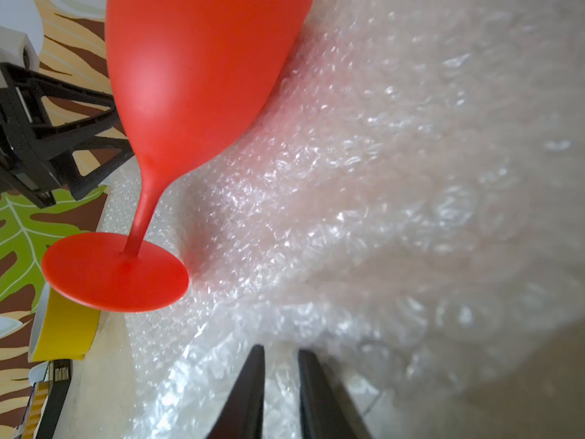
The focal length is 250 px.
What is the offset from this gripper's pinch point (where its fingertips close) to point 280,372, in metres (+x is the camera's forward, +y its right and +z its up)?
(0.003, -0.001, -0.006)

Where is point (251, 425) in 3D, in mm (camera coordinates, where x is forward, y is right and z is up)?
(62, -11, -49)

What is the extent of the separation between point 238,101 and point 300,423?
0.124 meters

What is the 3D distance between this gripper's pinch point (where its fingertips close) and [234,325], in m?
0.036

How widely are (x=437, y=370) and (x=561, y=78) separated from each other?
7.7 centimetres

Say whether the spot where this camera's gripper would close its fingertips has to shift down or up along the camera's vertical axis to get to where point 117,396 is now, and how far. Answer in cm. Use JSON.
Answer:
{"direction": "down", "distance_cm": 8.7}

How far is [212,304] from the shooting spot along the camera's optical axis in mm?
138

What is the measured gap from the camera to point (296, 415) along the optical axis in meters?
0.092

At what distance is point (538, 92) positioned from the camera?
0.069 m

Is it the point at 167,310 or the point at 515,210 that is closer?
the point at 515,210

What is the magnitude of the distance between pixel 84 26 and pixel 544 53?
50.5 cm

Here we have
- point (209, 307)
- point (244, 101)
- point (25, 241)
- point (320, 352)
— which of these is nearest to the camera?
point (320, 352)

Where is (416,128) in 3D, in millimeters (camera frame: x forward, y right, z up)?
(86, 42, 29)

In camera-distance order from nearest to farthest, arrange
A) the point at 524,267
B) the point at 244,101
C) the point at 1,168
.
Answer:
the point at 524,267 → the point at 244,101 → the point at 1,168

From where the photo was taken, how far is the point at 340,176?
99 mm

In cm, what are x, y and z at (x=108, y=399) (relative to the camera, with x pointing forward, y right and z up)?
(21.0, -16.3, -14.8)

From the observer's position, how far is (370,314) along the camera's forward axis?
0.079 meters

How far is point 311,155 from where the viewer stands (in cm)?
11.2

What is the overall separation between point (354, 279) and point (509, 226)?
4.3 cm

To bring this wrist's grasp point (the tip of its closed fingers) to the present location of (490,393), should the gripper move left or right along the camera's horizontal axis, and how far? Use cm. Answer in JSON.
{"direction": "right", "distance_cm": 5.0}

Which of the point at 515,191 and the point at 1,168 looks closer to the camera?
the point at 515,191

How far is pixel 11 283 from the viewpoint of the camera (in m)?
0.376

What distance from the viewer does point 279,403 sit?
0.314 ft

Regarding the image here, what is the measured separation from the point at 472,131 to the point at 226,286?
0.121 meters

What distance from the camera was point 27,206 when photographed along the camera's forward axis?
14.14 inches

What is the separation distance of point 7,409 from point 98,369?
428 mm
